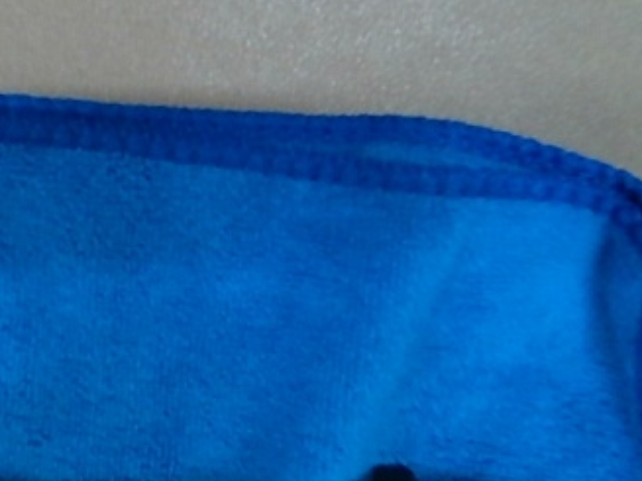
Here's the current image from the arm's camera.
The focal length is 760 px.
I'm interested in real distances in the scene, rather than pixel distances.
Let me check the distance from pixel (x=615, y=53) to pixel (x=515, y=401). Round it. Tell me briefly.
Best guess: 7 cm.
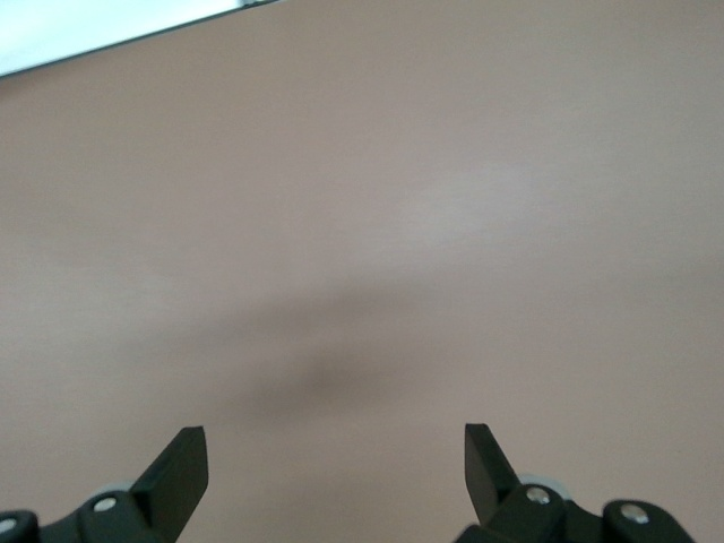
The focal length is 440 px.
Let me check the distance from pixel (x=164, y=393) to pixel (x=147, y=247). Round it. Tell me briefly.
Best guess: 17 cm.
